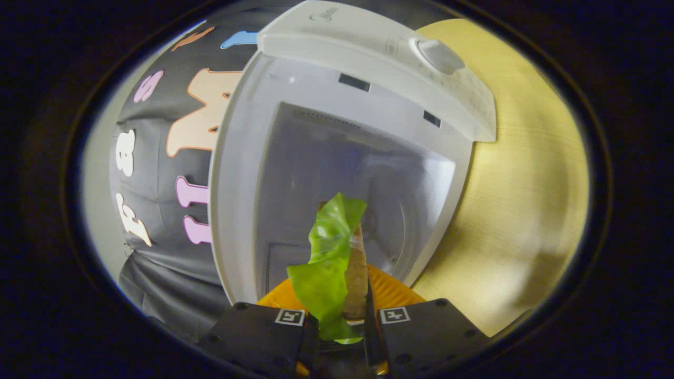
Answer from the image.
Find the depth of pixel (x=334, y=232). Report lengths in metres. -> About 0.102 m.
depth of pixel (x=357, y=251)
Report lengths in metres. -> Close to 0.108 m.
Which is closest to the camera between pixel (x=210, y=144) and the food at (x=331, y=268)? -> The food at (x=331, y=268) is nearer.
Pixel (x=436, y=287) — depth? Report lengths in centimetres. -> Looks like 17.0 cm.
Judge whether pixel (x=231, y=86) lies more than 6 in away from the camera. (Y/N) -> Y
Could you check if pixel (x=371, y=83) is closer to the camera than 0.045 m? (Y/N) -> N
